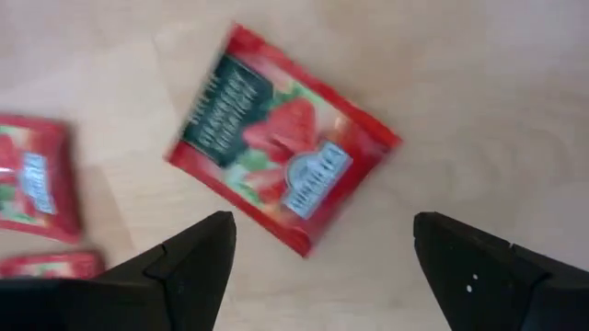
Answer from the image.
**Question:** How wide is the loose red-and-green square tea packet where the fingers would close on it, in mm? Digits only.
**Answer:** 75

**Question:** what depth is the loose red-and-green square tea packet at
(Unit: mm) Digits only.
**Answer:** 123

